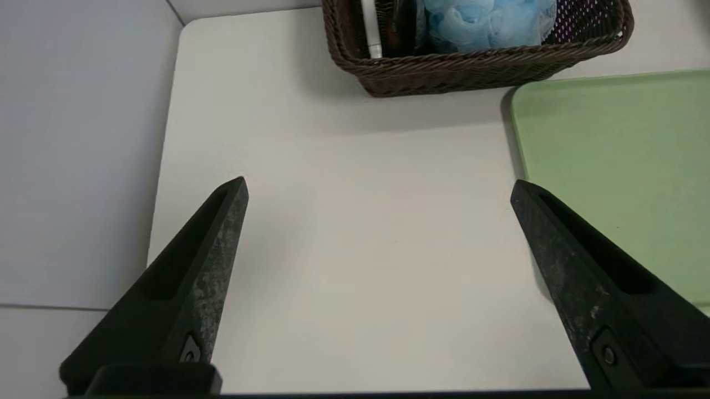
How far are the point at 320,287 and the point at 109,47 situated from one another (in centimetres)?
34.1

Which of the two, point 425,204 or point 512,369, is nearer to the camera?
point 512,369

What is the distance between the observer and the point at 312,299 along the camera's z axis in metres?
0.370

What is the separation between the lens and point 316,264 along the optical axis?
15.07 inches

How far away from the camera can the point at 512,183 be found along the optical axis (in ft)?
1.307

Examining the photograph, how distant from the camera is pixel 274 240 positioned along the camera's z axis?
15.55 inches

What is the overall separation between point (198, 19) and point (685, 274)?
2.210ft

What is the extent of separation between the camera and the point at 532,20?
36.0 centimetres

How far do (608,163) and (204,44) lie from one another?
538 mm

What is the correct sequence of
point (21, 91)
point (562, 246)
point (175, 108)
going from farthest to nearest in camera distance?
point (175, 108) > point (21, 91) > point (562, 246)

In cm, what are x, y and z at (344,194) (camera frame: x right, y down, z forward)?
(-1.2, -0.9, 40.9)

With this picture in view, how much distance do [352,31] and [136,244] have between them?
0.360 m

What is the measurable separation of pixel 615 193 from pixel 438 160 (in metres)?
0.192

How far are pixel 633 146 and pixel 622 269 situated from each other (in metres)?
0.412

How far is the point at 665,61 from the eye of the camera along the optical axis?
43.8 centimetres

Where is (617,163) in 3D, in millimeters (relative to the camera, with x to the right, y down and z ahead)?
(293, -43, 394)

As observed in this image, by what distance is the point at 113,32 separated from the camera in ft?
1.265

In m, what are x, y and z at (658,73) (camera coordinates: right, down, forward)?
(0.361, -0.153, 0.421)

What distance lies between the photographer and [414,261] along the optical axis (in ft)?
1.234

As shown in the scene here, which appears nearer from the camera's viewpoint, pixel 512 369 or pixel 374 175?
pixel 512 369

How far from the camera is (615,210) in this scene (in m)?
0.376

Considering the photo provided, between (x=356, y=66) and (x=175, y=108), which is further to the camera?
(x=175, y=108)

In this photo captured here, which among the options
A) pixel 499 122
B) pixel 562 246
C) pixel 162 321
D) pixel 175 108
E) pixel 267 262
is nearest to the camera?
pixel 162 321
